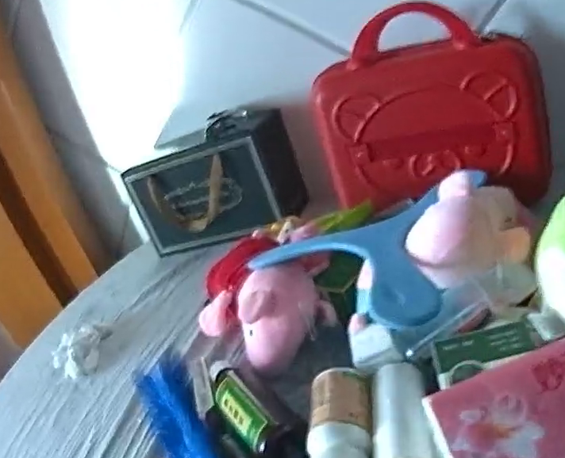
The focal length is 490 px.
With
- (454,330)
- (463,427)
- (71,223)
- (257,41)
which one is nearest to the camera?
(463,427)

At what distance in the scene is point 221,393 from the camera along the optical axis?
1.417 ft

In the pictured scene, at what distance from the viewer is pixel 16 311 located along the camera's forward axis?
1.095 m

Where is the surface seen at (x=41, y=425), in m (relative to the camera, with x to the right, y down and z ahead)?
(-0.352, 0.248, 0.588)

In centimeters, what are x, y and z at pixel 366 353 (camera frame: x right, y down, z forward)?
(6.9, 10.3, 39.2)

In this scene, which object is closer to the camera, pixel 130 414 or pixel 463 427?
pixel 463 427

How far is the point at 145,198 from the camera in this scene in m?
0.842

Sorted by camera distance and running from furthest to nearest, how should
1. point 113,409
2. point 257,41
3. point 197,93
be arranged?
point 197,93 > point 257,41 > point 113,409

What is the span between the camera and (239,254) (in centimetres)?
57.3

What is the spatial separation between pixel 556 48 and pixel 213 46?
1.780ft

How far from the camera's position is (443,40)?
22.72 inches

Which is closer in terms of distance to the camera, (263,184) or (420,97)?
(420,97)

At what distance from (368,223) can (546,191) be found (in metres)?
0.240

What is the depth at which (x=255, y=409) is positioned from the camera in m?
0.392

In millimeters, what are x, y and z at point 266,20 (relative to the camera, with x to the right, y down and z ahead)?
(-40, -341, 748)

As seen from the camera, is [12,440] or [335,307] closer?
[335,307]

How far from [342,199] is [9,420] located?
1.992 feet

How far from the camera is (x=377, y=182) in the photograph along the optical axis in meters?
0.633

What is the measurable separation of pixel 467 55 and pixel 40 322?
3.475 ft

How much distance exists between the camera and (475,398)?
0.827 ft

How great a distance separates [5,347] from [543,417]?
1554mm

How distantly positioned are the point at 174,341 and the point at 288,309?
0.234 m

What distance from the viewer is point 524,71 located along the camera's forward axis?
19.96 inches
